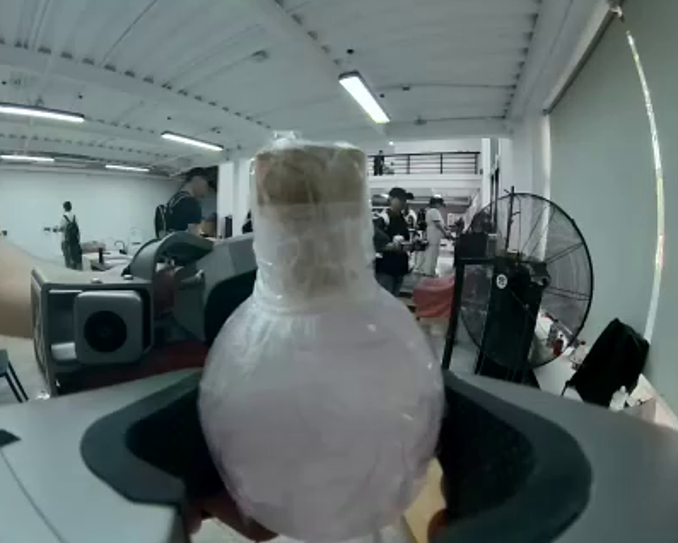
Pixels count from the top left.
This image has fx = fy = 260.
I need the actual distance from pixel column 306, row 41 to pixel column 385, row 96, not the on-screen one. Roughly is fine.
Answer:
1.6 meters
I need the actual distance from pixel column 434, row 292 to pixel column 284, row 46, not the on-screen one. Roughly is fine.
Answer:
3.1 meters
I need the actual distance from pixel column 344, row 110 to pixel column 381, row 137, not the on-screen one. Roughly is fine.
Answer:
1.1 meters
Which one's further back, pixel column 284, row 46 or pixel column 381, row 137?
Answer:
pixel column 381, row 137
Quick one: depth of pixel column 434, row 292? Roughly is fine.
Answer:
3.1 meters
